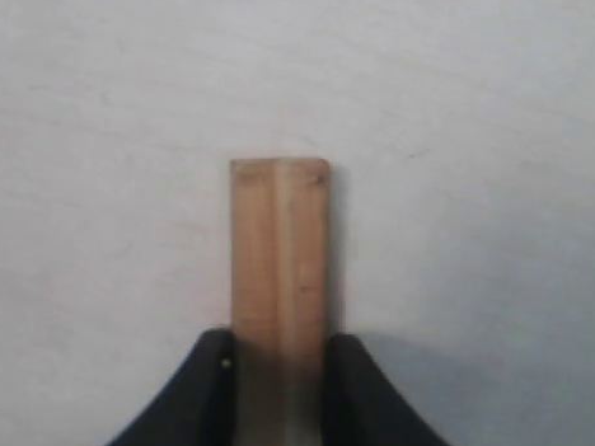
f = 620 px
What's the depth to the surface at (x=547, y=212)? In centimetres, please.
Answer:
Maybe 14 cm.
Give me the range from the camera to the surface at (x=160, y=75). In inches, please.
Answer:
Looks like 5 in.
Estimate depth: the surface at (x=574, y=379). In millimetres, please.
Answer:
Maybe 145 mm.
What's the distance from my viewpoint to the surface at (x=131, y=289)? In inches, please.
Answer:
5 in from the camera.
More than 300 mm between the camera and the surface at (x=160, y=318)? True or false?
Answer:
false
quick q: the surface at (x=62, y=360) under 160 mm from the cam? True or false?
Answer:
true
